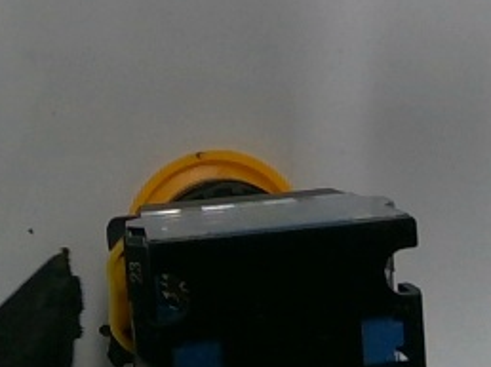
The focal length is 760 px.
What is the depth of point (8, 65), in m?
0.160
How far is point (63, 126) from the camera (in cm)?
16.1
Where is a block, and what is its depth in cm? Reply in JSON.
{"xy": [276, 341], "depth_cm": 9.1}
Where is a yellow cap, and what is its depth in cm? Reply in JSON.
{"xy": [208, 175], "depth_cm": 15.8}
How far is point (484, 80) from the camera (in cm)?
17.5
